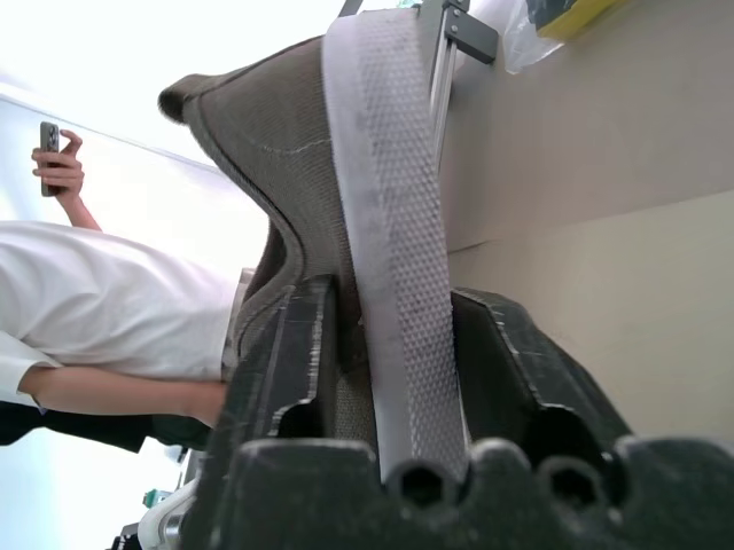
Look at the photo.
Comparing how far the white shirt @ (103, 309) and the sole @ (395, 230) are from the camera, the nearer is the sole.
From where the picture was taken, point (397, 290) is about 9.0 cm away.
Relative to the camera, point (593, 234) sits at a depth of 31.0 cm.
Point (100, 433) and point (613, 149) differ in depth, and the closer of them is point (613, 149).
